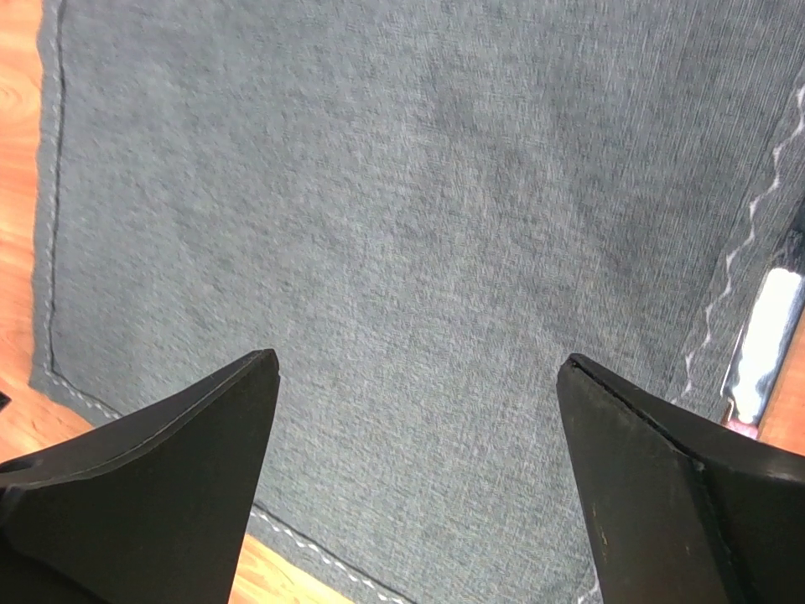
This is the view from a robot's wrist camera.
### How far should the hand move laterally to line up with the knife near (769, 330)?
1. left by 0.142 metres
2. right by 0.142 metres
2. right by 0.142 metres

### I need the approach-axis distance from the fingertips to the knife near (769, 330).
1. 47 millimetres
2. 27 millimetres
1. 47 millimetres

